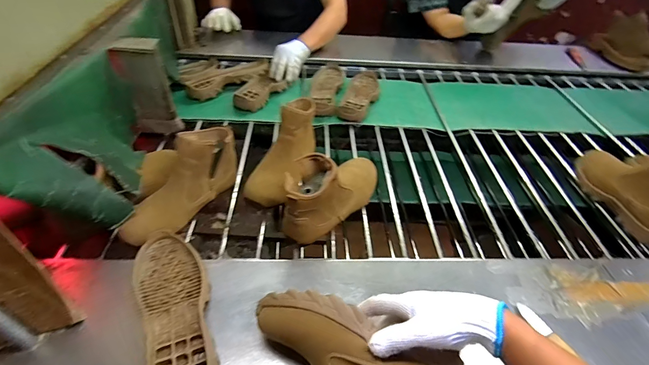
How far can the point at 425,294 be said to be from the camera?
1.379ft

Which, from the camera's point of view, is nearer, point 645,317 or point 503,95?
point 645,317

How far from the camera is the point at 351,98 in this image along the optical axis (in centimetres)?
101.5

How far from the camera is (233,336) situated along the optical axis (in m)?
0.49

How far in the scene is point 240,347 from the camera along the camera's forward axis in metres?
0.48

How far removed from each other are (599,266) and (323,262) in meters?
0.50

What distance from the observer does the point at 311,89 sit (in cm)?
103.3

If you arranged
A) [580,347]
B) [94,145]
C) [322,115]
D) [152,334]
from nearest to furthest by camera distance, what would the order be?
1. [152,334]
2. [580,347]
3. [94,145]
4. [322,115]

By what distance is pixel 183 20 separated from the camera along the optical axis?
1.10 m

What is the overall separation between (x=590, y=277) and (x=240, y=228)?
0.80 metres

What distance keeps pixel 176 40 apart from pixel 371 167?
0.83m

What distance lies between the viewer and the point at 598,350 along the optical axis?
0.50 m

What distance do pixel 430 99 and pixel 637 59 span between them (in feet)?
2.98

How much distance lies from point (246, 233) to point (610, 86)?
1414 millimetres

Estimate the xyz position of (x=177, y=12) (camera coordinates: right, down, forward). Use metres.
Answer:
(-0.466, -0.540, 1.068)

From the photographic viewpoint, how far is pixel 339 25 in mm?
1247

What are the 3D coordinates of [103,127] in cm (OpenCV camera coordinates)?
(-41.5, -10.2, 63.0)

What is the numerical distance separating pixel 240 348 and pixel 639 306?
64.8 centimetres

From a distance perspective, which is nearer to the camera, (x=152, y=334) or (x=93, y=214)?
(x=152, y=334)

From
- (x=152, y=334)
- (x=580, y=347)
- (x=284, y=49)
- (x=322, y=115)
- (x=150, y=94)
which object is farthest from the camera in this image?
(x=284, y=49)

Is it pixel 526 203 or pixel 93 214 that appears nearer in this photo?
pixel 93 214

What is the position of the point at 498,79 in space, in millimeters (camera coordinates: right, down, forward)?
(635, -375, 1228)

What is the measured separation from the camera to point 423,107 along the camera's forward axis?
105.0 centimetres
